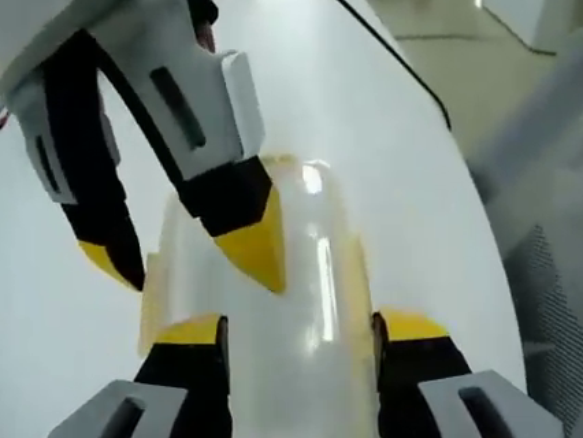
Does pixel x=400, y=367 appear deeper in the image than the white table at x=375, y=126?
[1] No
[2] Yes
[1]
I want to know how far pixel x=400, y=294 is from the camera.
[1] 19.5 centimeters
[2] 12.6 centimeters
[1]
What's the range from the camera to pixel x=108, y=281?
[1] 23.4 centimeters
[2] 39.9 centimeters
[1]
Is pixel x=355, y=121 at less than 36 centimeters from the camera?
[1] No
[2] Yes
[2]
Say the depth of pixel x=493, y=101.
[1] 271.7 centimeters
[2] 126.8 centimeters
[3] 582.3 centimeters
[2]
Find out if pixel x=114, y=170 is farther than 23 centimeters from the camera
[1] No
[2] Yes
[1]
